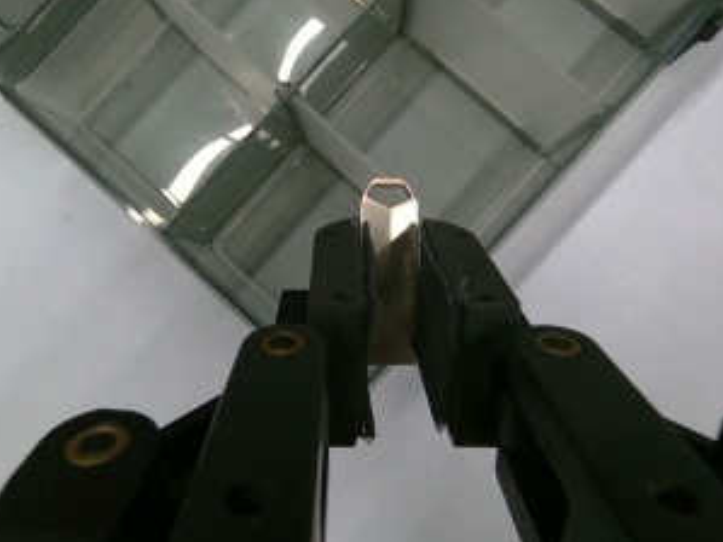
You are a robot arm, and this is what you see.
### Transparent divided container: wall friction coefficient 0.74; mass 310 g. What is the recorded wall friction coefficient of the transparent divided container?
0.74

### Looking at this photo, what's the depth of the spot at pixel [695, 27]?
13.4 centimetres

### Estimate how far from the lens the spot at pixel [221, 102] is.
17.3 centimetres

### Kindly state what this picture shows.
The picture shows a black robotic gripper holding a small metallic object near a transparent divided container on a pale surface.

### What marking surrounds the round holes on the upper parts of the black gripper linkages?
Brass-coloured rings surround the holes.

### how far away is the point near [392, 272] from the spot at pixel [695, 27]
10.7 centimetres

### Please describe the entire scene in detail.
A black two-fingered gripper extends from the bottom of the view and holds a small, shiny metallic object with an opening at its end. Beyond it, a clear container divided into several compartments rests diagonally on a plain, pale surface. Bright reflections of light are visible on the container.

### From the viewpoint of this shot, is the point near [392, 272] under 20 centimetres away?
Yes

